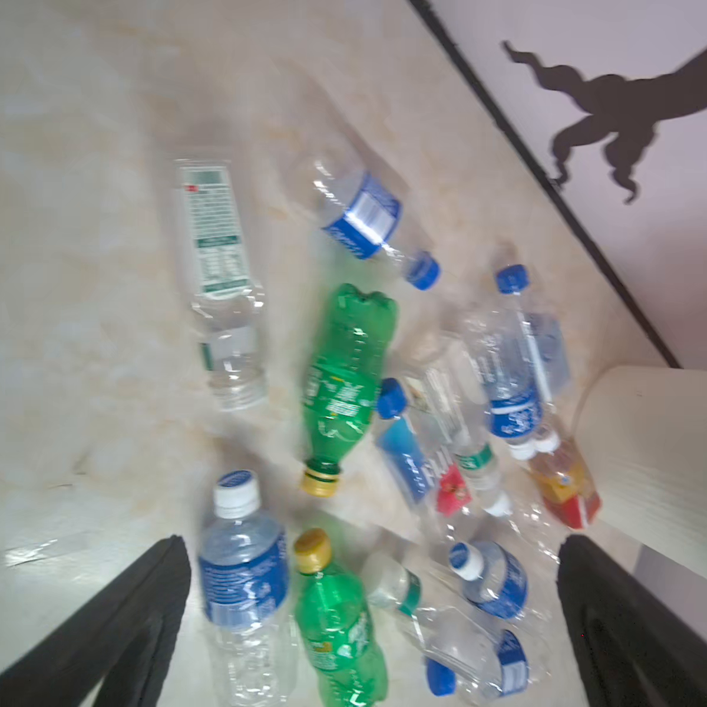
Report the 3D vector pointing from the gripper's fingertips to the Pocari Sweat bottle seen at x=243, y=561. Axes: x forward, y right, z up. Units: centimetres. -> (17.7, -8.6, -9.3)
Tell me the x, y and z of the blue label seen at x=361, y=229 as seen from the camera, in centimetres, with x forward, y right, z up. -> (30.9, -0.7, 7.8)
